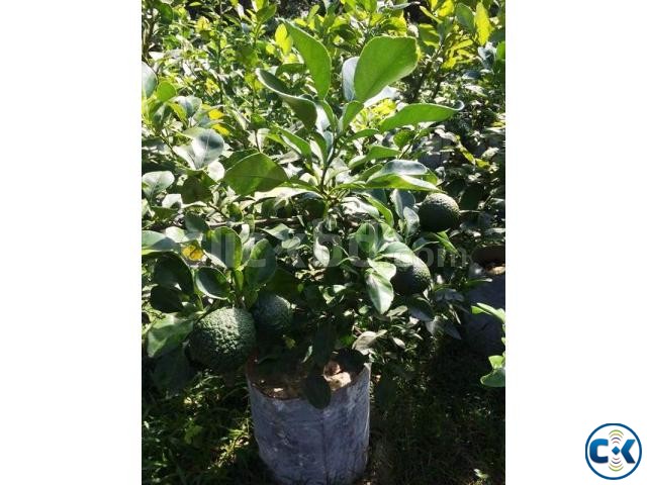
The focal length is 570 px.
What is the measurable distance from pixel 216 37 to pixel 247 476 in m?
1.55

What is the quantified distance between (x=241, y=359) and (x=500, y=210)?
96 centimetres

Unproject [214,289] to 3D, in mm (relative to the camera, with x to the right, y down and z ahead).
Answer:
(-186, 80, 970)

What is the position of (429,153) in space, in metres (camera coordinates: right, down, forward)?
(0.31, -0.27, 1.68)

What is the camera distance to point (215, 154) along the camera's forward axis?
3.46 ft

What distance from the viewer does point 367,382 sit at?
5.31ft

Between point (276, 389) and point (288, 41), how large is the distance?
97 cm

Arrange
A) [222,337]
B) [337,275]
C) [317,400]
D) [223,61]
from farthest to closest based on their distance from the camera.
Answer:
[223,61] → [317,400] → [337,275] → [222,337]

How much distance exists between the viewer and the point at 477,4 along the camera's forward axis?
1.63 metres

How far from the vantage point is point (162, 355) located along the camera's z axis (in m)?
1.00

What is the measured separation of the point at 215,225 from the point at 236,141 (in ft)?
1.34

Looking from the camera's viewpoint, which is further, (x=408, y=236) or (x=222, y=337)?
(x=408, y=236)

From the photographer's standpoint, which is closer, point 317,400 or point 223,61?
point 317,400

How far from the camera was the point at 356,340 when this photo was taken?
1.39 meters

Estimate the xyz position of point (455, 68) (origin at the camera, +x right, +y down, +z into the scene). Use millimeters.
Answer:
(447, -591, 1918)

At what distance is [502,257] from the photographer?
216 centimetres

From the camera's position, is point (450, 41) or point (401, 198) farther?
point (450, 41)

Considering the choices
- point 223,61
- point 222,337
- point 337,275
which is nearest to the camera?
point 222,337

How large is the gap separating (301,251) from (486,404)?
1.26 m

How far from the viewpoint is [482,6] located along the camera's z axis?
1573 mm

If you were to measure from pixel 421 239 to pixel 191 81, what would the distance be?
3.78ft

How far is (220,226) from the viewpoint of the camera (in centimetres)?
102

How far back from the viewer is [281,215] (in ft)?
4.09
